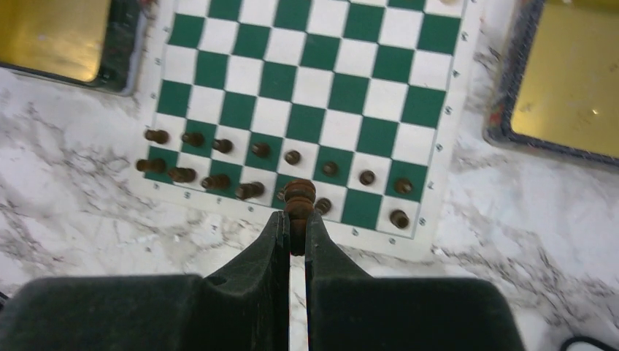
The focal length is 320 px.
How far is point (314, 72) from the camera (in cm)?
32.4
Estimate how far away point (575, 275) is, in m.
0.298
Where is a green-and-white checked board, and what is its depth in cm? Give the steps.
Location: (328, 78)
Edge pixels: (144, 68), (454, 131)
Span in the image = √((454 − 144)² + (131 − 68)²) = 316 px
True span ≈ 33.6 cm
Distance from the camera = focal length × true span / span in the image = 320 × 33.6 / 316 = 34.0 cm
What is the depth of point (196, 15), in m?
0.339
